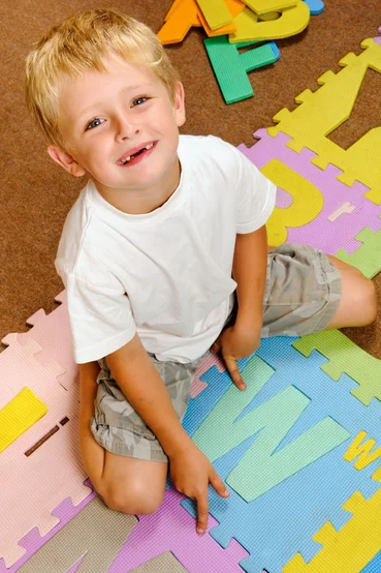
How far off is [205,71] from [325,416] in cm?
83

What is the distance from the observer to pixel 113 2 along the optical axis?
5.41 ft

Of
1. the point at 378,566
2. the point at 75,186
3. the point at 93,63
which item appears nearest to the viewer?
the point at 93,63

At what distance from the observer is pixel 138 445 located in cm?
104

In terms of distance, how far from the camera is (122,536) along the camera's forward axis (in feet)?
3.49

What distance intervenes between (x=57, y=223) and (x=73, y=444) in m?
0.46

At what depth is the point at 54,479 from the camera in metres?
1.12

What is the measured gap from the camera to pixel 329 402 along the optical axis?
114 centimetres

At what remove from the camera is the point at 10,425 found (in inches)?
45.8

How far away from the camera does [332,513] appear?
41.5 inches

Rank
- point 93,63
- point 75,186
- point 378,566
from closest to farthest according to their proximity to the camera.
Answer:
point 93,63 → point 378,566 → point 75,186

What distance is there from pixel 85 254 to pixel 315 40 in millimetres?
988

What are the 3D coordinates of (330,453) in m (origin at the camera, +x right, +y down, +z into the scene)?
(0.22, 0.27, 1.10)

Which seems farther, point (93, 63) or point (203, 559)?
point (203, 559)

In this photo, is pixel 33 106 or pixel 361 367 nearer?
pixel 33 106

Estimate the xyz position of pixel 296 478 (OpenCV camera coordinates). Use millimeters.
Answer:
(167, 301, 1087)

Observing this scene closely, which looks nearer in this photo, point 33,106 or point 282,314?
point 33,106

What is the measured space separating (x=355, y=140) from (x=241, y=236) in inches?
20.2

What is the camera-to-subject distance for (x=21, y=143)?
148cm

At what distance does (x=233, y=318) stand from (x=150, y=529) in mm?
358

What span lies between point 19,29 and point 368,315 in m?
1.07

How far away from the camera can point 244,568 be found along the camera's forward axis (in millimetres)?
1026

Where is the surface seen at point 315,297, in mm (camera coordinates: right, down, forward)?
(209, 18, 1154)
